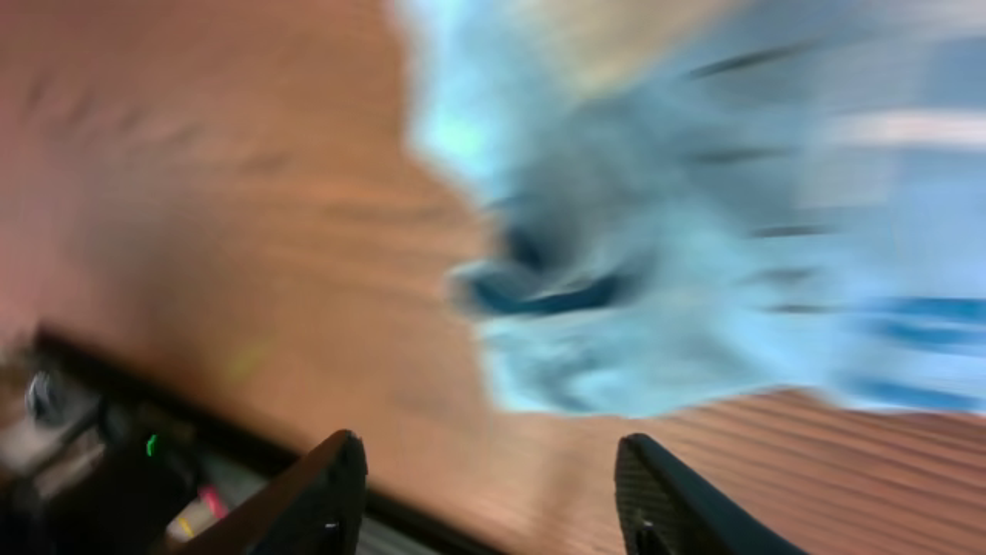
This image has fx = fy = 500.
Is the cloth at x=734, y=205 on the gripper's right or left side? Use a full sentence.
To reach the cloth at x=734, y=205, the hand has to go right.
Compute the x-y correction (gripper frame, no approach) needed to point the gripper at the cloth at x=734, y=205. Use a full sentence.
Aligning the claw with the cloth at x=734, y=205 in the gripper frame takes 7.4 centimeters to the right and 2.8 centimeters up.
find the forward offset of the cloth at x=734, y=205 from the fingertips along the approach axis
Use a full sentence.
Counting only the direction the gripper points, the cloth at x=734, y=205 is ahead of the jaw tips by 7.4 centimeters.
